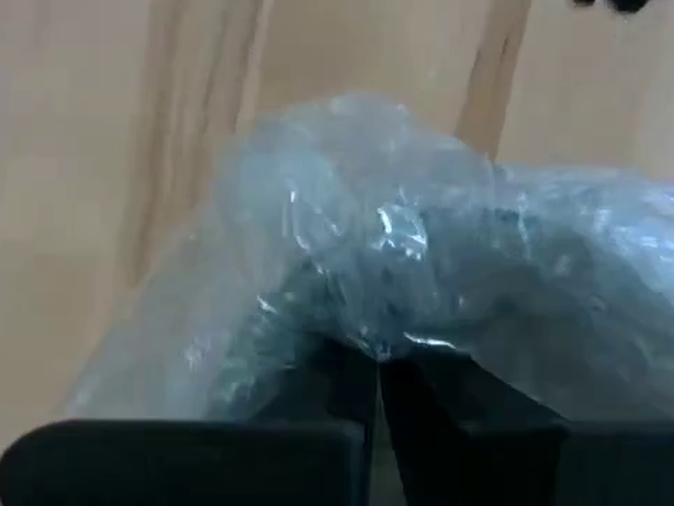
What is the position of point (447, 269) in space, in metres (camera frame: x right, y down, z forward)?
(0.024, 0.004, 0.098)

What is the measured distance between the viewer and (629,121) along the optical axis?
0.116 metres

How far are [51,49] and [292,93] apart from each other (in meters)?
0.067

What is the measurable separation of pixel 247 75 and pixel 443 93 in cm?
5.2

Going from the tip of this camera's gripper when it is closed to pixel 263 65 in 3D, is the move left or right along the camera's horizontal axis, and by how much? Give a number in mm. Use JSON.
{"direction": "left", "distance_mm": 32}

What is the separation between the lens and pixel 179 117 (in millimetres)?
125

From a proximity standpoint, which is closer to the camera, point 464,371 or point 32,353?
point 464,371

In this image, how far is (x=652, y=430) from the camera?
3.5 centimetres

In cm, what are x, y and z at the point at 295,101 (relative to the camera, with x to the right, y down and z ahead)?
(-1.1, -4.0, 12.1)

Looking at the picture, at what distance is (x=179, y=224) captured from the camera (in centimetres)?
12.6

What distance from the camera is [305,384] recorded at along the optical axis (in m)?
0.067

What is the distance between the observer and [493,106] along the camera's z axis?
0.386 ft

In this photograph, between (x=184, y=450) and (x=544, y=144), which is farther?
(x=544, y=144)

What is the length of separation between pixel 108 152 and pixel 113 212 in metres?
0.017

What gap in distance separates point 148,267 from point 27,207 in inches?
1.61

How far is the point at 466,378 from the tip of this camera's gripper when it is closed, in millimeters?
41

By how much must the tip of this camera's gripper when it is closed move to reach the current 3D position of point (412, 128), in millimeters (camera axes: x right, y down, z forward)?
(6, -51, 8)

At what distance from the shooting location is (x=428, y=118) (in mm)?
119

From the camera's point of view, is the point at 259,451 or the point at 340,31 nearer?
the point at 259,451

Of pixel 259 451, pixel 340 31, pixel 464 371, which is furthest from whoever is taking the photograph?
pixel 340 31

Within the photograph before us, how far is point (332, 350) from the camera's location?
0.078 m

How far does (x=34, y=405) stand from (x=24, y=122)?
0.088 metres

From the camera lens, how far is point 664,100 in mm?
115

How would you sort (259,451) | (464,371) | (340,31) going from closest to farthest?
(259,451), (464,371), (340,31)

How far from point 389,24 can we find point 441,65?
0.055 ft

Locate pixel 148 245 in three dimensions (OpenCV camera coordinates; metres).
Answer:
(-0.053, -0.002, 0.129)

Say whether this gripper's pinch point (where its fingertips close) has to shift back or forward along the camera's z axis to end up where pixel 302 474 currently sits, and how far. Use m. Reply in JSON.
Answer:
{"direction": "back", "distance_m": 0.073}
